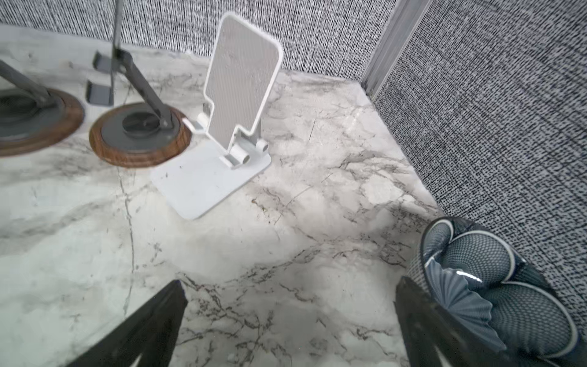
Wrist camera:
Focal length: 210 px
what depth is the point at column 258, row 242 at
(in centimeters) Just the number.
18.4
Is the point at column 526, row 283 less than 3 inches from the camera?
no
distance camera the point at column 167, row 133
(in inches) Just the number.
8.6
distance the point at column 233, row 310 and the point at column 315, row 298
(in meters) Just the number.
0.065
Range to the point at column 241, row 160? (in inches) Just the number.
7.1
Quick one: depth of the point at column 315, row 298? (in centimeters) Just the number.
16.8
